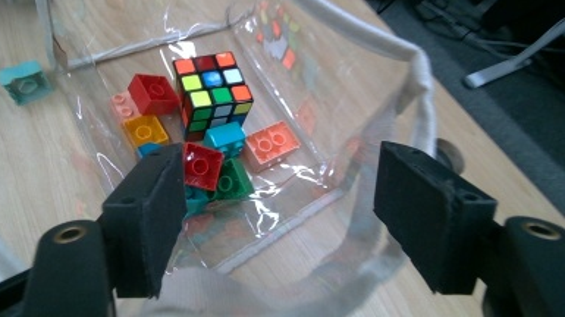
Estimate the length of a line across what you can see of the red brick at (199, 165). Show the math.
Actual size ≈ 3.1 cm
Edge pixels: (195, 186), (204, 147)
Apparent size = √((204 − 195)² + (186 − 147)²) = 40 px
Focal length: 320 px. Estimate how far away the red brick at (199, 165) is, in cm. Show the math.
Depth = focal length × actual size / apparent size = 320 × 3.1 / 40 = 24.8 cm
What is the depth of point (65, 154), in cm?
27.3
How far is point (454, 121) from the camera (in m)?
0.41
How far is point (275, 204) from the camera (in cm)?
29.6
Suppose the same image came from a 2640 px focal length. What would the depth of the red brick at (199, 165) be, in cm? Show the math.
Depth = focal length × actual size / apparent size = 2640 × 3.1 / 40 = 204.6 cm
